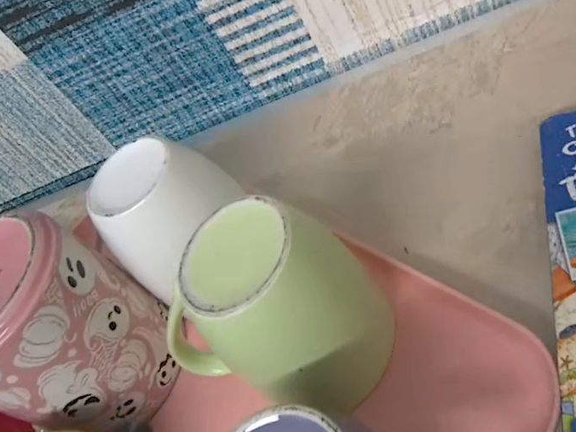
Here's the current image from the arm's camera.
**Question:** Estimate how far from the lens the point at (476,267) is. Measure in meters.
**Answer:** About 0.33 meters

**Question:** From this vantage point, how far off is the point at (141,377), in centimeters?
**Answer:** About 37 centimeters

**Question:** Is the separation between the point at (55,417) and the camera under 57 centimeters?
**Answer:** Yes

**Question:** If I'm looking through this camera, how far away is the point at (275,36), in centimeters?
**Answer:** About 48 centimeters

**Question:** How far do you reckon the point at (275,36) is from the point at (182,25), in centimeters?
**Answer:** About 7 centimeters

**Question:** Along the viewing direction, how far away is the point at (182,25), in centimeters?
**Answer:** About 47 centimeters

